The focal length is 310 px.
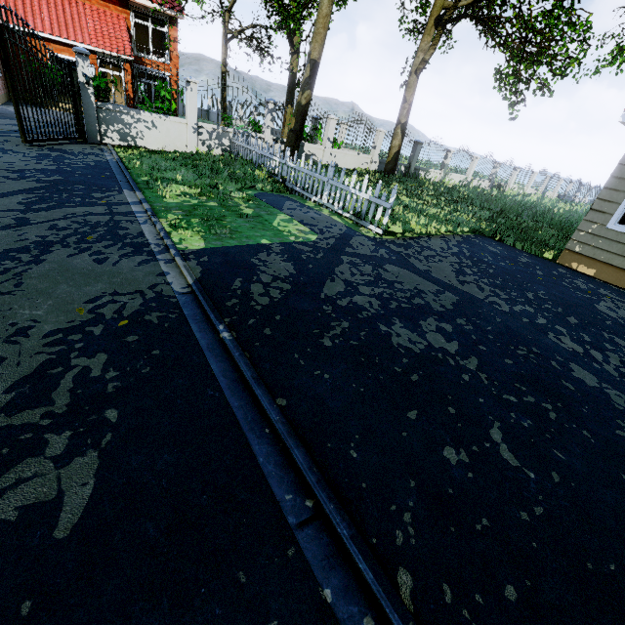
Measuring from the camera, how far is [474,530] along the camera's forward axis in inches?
76.3

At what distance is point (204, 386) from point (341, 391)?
1.16m

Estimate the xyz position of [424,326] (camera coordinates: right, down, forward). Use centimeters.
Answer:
(140, 18, 392)

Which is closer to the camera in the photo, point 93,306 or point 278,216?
point 93,306

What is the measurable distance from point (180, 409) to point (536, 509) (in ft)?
8.46

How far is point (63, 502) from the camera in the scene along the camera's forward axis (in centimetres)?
167

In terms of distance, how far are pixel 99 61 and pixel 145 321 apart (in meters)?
23.2

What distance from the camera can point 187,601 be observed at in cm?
144

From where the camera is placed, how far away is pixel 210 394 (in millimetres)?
2514

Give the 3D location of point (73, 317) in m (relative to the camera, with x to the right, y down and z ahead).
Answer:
(-2.24, 0.05, 2.93)

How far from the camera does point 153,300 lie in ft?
11.4

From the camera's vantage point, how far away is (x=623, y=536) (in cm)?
204

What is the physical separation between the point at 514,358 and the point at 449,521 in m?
2.38

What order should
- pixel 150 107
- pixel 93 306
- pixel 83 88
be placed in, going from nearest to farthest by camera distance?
pixel 93 306 < pixel 83 88 < pixel 150 107

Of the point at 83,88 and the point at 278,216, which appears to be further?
the point at 83,88

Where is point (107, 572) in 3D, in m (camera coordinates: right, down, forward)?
(-0.96, 1.22, 1.46)

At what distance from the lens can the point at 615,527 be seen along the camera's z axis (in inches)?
82.2

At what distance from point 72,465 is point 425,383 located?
2762mm

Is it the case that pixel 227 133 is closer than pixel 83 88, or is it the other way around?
pixel 83 88

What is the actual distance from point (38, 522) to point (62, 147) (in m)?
11.2

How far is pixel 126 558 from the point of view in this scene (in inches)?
60.0

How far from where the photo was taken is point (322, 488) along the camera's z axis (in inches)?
77.9

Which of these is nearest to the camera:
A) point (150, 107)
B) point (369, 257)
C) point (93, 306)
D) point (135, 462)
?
point (135, 462)
